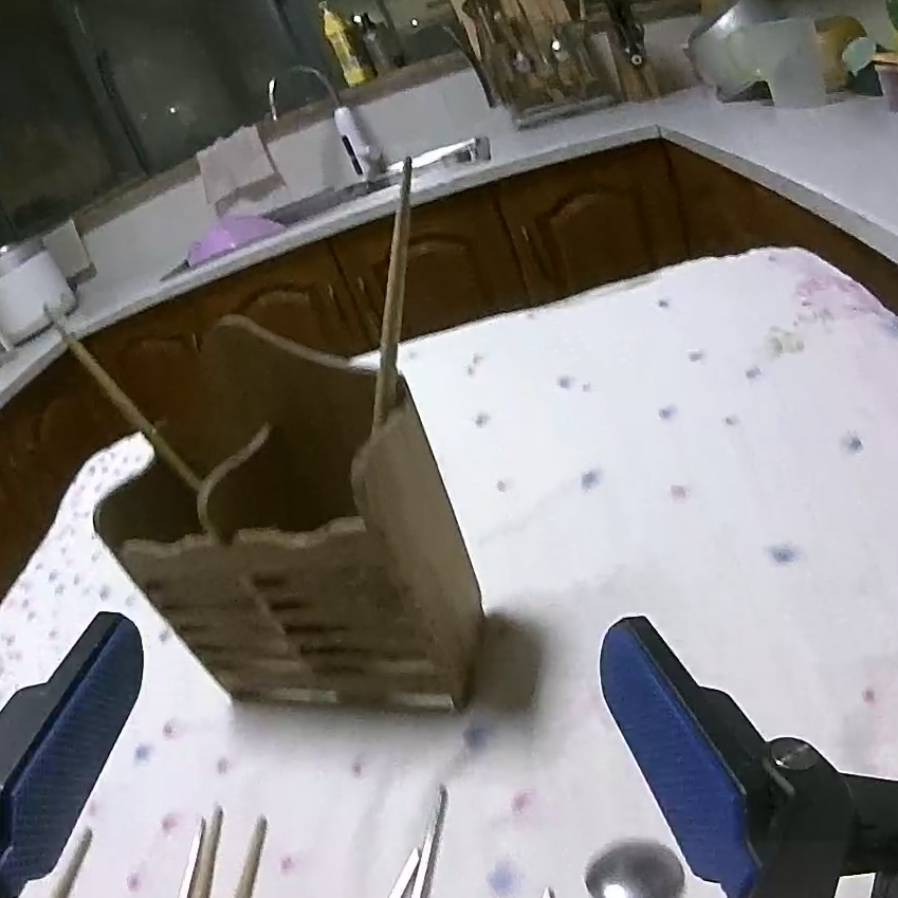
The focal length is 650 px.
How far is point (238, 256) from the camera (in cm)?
134.1
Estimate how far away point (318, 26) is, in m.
1.642
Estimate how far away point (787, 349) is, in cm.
39.8
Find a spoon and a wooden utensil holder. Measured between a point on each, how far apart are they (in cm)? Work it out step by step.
Spoon: at (630, 892), depth ≈ 17.7 cm
Wooden utensil holder: at (311, 572), depth ≈ 25.6 cm
Gap across the image ≈ 15.9 cm
Depth gap = 25.6 - 17.7 = 7.9 cm
Distance = √(gap across the image² + depth gap²) = √(15.9² + 7.9²) = 17.8 cm
